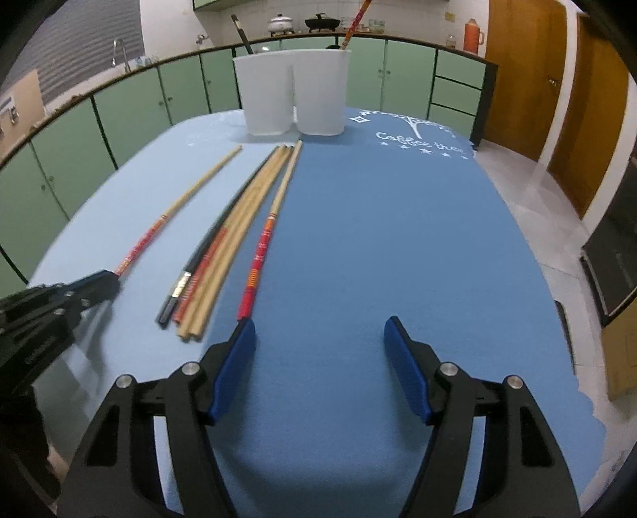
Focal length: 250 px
The depth of the spot at 346,165 exceeds that of the spot at 207,226 by 2 inches.
Measured from the camera, the closer of the spot at 320,274 and the spot at 365,83 is the spot at 320,274.
The spot at 424,216 sits 7 inches from the camera.
The z-distance from the camera to the spot at 449,288 is 6 inches.
Going straight from the spot at 424,216 to the spot at 207,226 covers 7 inches.
